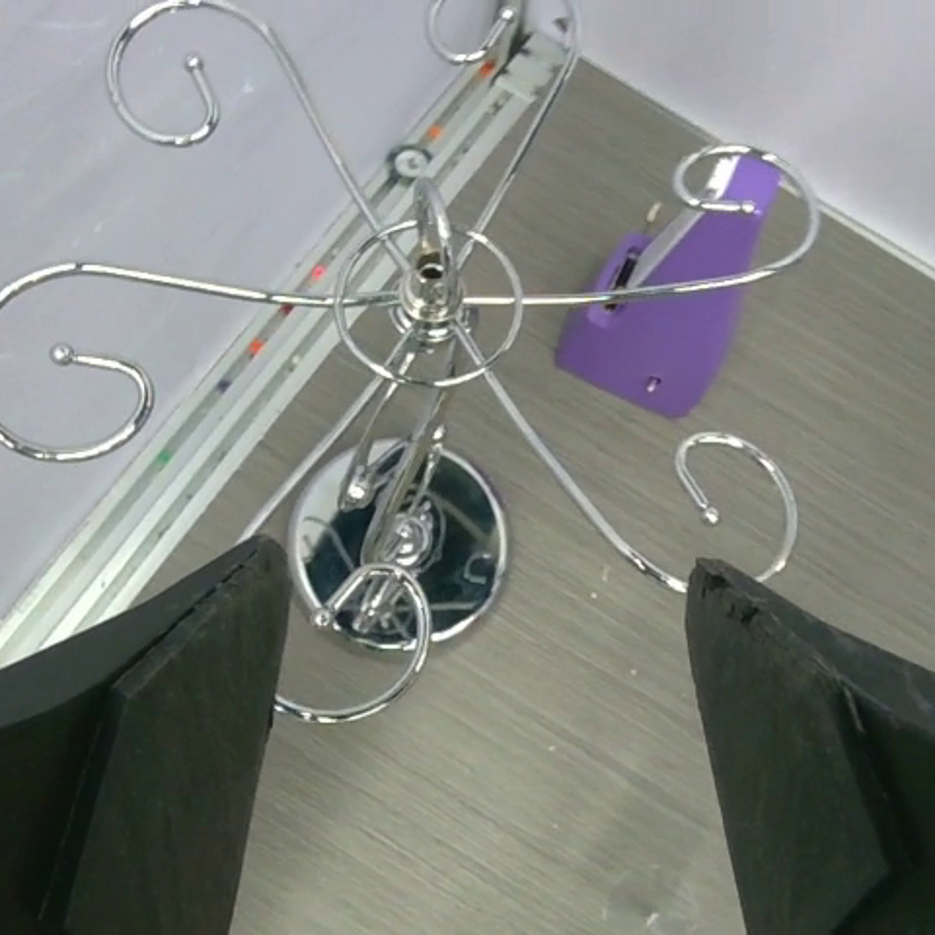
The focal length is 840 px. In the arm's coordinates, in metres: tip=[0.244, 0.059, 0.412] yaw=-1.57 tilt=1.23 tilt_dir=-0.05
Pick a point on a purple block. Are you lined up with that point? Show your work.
Purple block: pixel (647, 349)
Going straight down, the gripper lands at: (393, 724)
Gap right in the picture ≈ 0.154 m
Gap up in the picture ≈ 0.238 m
Picture right, in the arm's axes = (cos(yaw), sin(yaw)) = (cos(-1.57), sin(-1.57)) = (0.001, -1.000)
Picture up, in the arm's axes = (-sin(yaw), cos(yaw)) = (1.000, 0.001)
Move = gap right · picture right + gap up · picture up = 0.154 · (0.001, -1.000) + 0.238 · (1.000, 0.001) = (0.238, -0.154) m
Goal = tip + move = (0.244, 0.059) + (0.238, -0.154) = (0.482, -0.095) m
Distance to move = √(0.238² + (-0.154)²) = 0.283 m
Lined up (within 0.02 m)? 0.283 ≥ 0.02, so no
